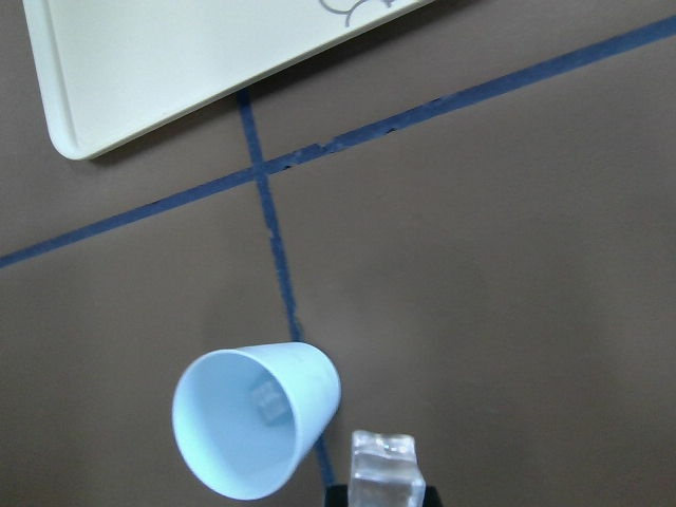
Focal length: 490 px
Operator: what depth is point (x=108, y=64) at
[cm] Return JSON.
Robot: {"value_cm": 39.1}
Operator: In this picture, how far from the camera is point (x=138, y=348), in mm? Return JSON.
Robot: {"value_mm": 381}
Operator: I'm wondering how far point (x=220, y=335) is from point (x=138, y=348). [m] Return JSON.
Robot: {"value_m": 0.077}
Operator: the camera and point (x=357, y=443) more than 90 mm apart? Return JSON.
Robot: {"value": true}
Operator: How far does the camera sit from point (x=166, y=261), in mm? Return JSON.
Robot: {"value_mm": 371}
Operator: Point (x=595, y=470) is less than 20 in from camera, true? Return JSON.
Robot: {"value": true}
